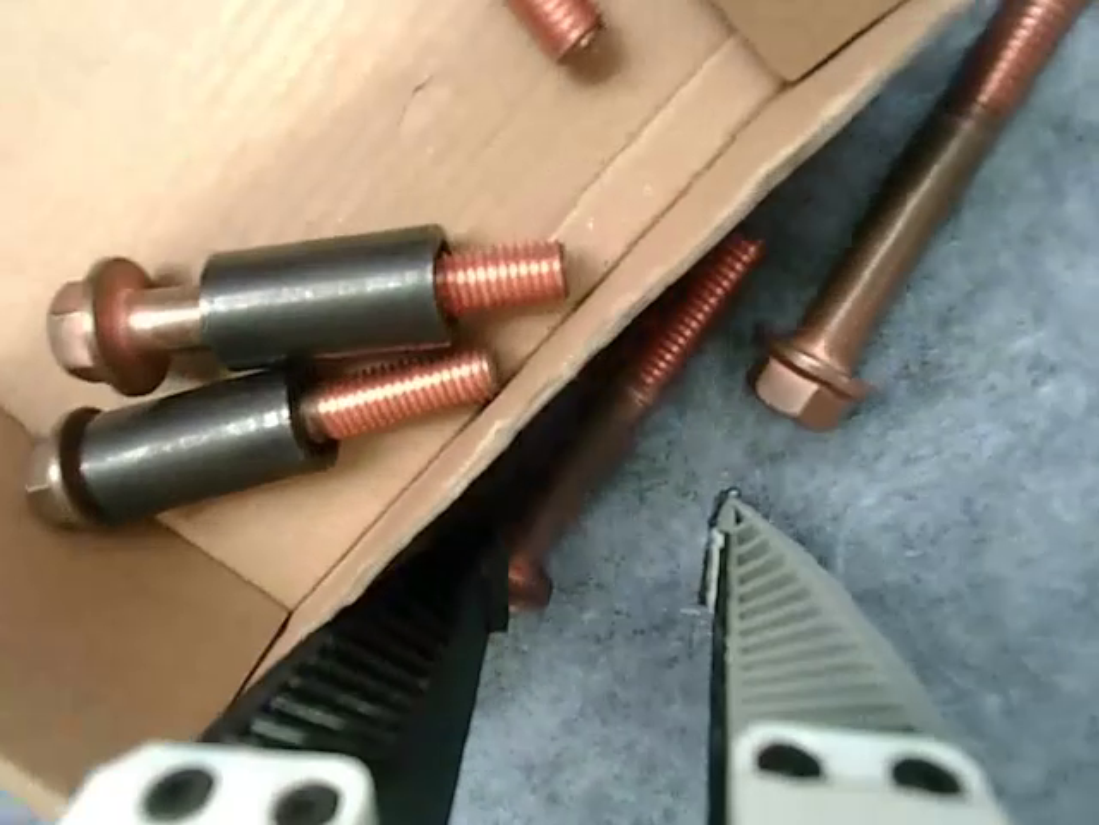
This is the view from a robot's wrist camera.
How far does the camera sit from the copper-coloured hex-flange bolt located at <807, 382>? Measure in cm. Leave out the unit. 11.8
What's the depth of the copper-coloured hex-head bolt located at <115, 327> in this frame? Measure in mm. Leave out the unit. 107
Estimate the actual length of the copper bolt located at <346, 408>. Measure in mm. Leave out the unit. 29
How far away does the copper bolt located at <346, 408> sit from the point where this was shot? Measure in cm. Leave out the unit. 11.4
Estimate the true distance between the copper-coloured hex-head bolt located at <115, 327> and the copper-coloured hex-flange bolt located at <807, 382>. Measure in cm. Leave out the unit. 10.0
